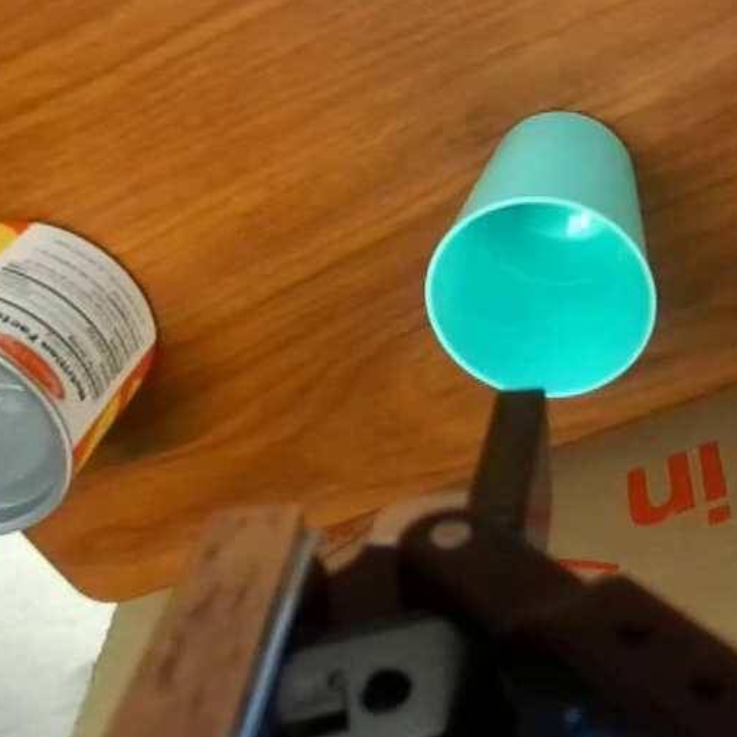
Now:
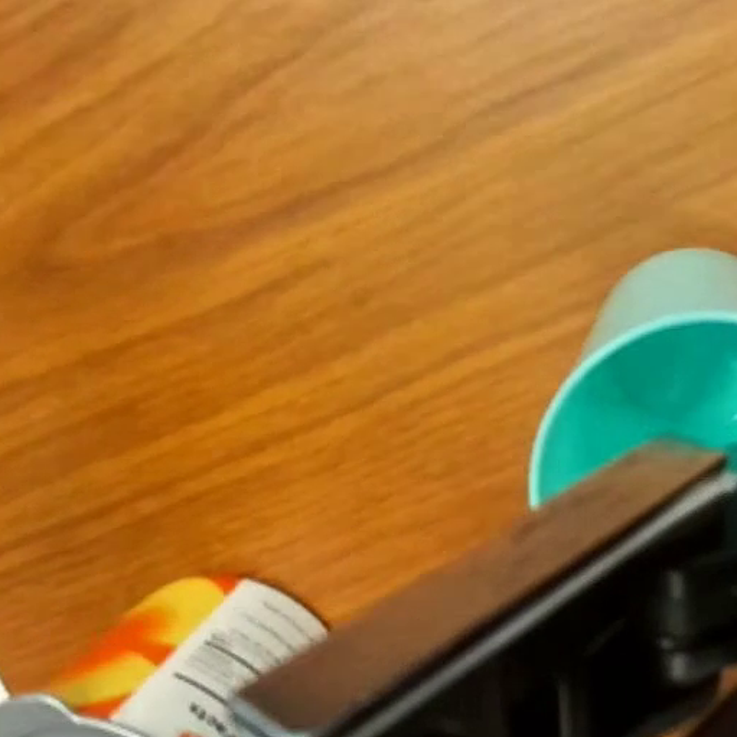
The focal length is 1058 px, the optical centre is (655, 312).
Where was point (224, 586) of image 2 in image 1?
[16, 228]
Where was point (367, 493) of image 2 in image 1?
[135, 146]
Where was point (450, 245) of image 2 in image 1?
out of view
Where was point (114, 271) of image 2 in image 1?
out of view
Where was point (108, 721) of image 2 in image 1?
out of view
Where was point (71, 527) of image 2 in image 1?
out of view
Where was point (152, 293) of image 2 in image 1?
out of view
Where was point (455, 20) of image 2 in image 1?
out of view
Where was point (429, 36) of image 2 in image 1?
out of view
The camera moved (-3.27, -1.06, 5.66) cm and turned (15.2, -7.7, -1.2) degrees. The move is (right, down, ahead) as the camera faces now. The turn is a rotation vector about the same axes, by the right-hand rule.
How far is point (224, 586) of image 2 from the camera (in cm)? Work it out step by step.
Match in image 1: (16, 228)
Lens distortion: small
With the camera's turn undone = (16, 228) rotated by (-15.2, 7.7, 1.2) degrees = (189, 496)
Disparity in y = 496 - 586 = -90 px
Pixels from centre = 496 - 312 = 184 px
Depth = (focal length · move down - pixels from centre · move ahead) / disparity = (1058 · (-1.06) - 184 · 5.66) / (-90) = (-1121.48 - 1041.44) / (-90) = -2162.92 / (-90) = 24.0 cm
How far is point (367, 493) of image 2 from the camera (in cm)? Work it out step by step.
Match in image 1: (135, 146)
Lens distortion: small
With the camera's turn undone = (135, 146) rotated by (-15.2, 7.7, 1.2) degrees = (305, 421)
Disparity in y = 421 - 493 = -72 px
Pixels from centre = 421 - 312 = 109 px
Depth = (focal length · move down - pixels from centre · move ahead) / disparity = (1058 · (-1.06) - 109 · 5.66) / (-72) = (-1121.48 - 616.94) / (-72) = -1738.42 / (-72) = 24.1 cm
